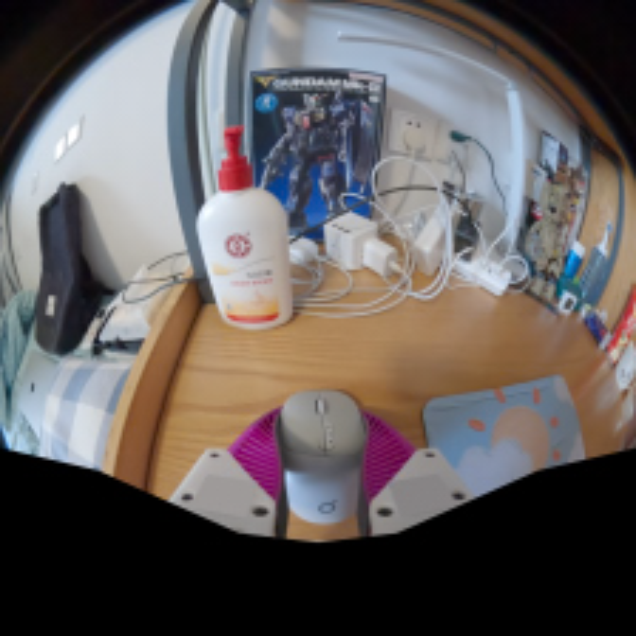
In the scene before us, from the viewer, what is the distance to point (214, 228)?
0.204 m

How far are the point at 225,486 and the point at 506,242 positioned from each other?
639mm

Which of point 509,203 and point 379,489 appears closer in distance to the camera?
point 379,489

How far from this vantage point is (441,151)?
1.224 feet

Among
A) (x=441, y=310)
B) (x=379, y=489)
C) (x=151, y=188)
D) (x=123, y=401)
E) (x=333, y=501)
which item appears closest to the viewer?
(x=379, y=489)

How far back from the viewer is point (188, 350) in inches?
10.75

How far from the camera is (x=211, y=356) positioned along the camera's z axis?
27.0 cm

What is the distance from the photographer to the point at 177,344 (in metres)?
0.266

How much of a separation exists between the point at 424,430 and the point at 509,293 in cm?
36.0

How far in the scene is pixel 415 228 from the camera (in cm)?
40.2

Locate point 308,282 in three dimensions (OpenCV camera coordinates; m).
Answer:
(-0.015, -0.052, 0.367)

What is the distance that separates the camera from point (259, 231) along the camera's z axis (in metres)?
0.213

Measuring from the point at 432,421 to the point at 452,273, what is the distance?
0.299 meters

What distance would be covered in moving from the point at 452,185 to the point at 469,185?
0.108 meters

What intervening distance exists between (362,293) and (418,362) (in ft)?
0.431

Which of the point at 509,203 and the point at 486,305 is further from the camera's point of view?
the point at 509,203

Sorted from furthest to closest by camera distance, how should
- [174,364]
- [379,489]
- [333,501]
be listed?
[174,364] → [333,501] → [379,489]

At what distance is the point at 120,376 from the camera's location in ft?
0.966

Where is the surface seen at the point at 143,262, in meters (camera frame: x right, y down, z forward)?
(-0.502, -0.156, 0.568)

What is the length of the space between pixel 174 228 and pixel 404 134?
22.03 inches

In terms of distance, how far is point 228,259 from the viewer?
0.746 ft

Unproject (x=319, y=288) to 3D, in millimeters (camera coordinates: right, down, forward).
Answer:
(1, -42, 359)

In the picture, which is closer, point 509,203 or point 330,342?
point 330,342
